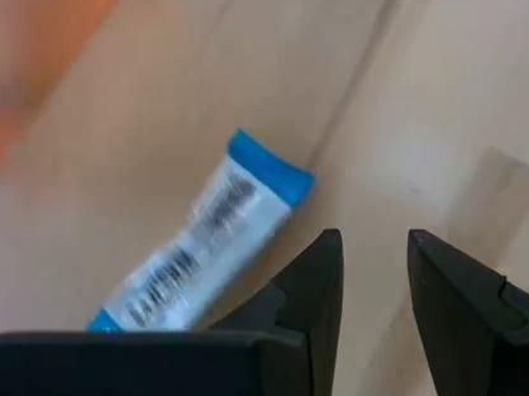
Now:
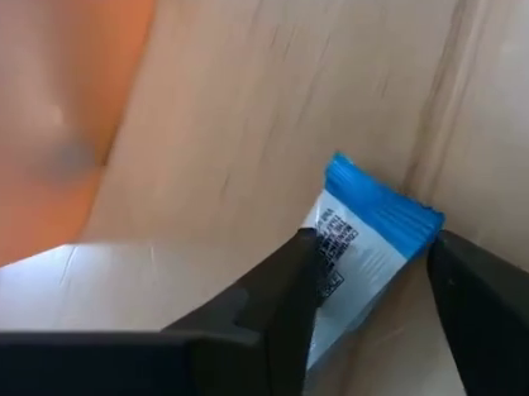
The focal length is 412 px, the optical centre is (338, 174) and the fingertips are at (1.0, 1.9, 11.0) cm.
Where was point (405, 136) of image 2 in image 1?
[314, 127]
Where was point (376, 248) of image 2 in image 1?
[266, 199]
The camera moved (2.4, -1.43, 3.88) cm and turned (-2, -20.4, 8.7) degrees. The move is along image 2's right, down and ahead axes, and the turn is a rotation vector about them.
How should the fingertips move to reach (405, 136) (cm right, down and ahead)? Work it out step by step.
In image 1: (314, 127)
Lens distortion: small
Without the rotation = (314, 127) rotated by (2, 20.4, -8.7) degrees = (456, 103)
Parallax in x = 456 − 405 = 51 px
Pixels from centre = 456 − 338 = 118 px
Depth = (focal length × move right − pixels from centre × move ahead) / parallax = (412 × 2.4 − 118 × 3.88) / 51 = (988.8 − 457.84) / 51 = 530.96 / 51 = 10.4 cm
Right of the camera = (x − centre x) × depth / focal length = (405 − 338) × 10.4 / 412 = 1.7 cm
Down from the camera = (y − centre y) × depth / focal length = (136 − 174) × 10.4 / 412 = -1.0 cm
Offset = (right, down, depth) − fingertips = (1.7, -1.0, 10.4) − (1.0, 1.9, 11.0) = (0.7, -2.9, -0.6) cm
Between the fingers? no
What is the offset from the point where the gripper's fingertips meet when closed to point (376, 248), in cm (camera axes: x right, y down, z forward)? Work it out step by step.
In image 1: (266, 199)
Lens distortion: small
Without the rotation = (266, 199) rotated by (2, 20.4, -8.7) degrees = (417, 184)
Parallax in y = 184 − 248 = -64 px
Pixels from centre = 184 − 174 = 10 px
Depth = (focal length × move down − pixels from centre × move ahead) / parallax = (412 × (-1.43) − 10 × 3.88) / (-64) = (-589.16 − 38.8) / (-64) = -627.96 / (-64) = 9.8 cm
Right of the camera = (x − centre x) × depth / focal length = (376 − 338) × 9.8 / 412 = 0.9 cm
Down from the camera = (y − centre y) × depth / focal length = (248 − 174) × 9.8 / 412 = 1.8 cm
Offset = (right, down, depth) − fingertips = (0.9, 1.8, 9.8) − (1.0, 1.9, 11.0) = (-0.1, -0.1, -1.2) cm
Between the fingers? yes
